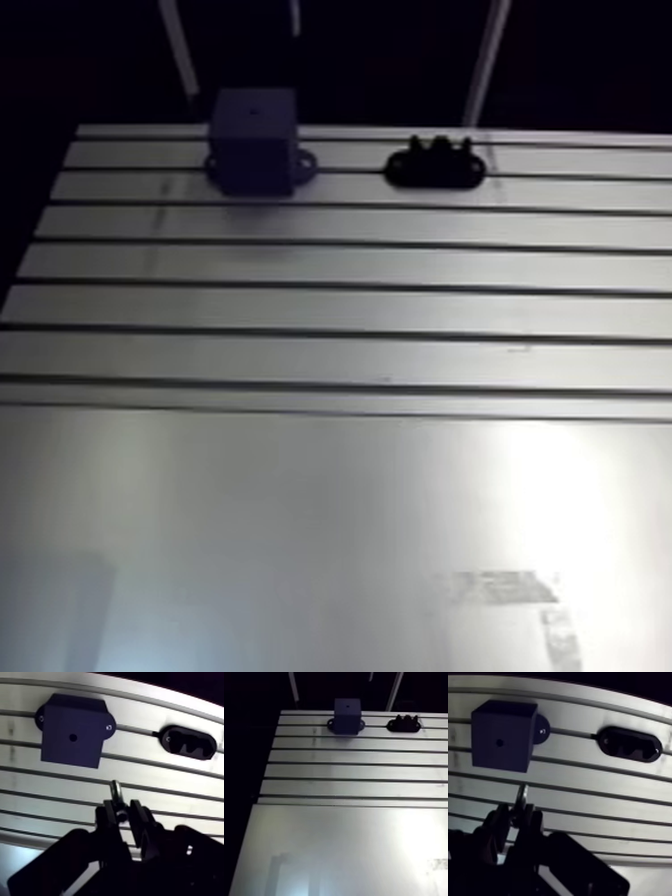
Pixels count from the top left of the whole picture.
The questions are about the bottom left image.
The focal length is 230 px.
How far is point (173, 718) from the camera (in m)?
0.317
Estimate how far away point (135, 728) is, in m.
0.336
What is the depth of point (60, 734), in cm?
26.9
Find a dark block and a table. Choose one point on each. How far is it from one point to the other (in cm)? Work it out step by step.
Dark block: pixel (70, 746), depth ≈ 27.7 cm
Table: pixel (223, 794), depth ≈ 39.0 cm
Gap across the image ≈ 30.1 cm
Depth gap = 39.0 - 27.7 = 11.3 cm
Distance = sqrt(gap across the image^2 + depth gap^2) = sqrt(30.1^2 + 11.3^2) = 32.2 cm
